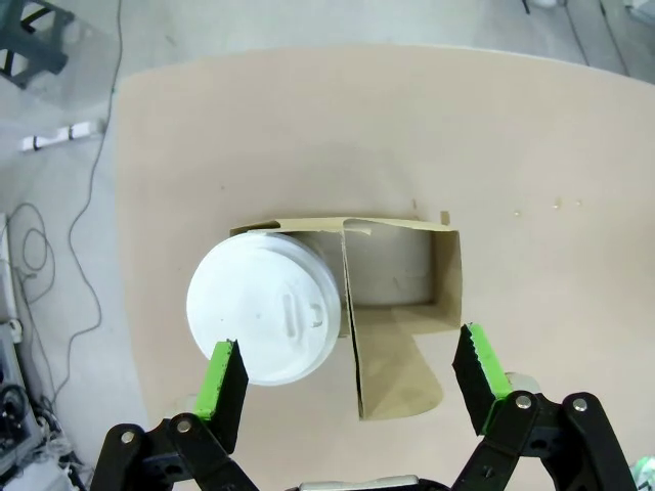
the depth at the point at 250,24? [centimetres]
Its depth is about 122.8 cm.
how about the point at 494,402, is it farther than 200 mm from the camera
No.
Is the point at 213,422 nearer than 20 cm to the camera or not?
Yes.
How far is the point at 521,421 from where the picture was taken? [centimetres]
Looks like 7.7 cm.
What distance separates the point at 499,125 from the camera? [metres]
About 0.354 m from the camera.
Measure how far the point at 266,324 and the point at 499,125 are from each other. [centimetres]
32.1 cm or so.
